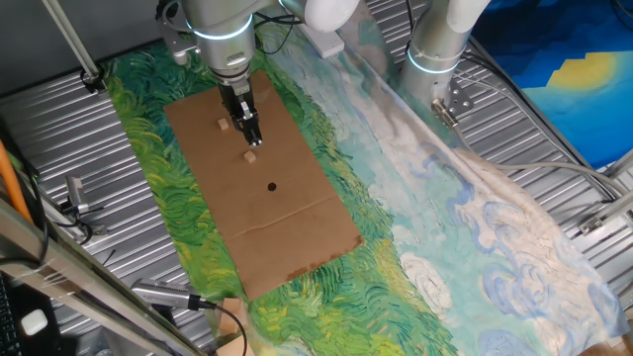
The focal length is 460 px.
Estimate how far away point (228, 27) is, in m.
0.668
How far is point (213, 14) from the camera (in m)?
0.639
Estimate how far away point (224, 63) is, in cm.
73.3
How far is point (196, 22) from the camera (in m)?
0.660
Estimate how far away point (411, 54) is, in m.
1.089
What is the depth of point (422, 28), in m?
1.008
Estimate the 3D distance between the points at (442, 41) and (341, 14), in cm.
42.9
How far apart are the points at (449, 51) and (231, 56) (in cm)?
53.8
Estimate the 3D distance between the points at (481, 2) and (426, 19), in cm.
11.7
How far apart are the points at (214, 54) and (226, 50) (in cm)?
2.2
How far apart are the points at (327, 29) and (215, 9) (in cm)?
16.0
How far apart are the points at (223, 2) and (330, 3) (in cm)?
14.8
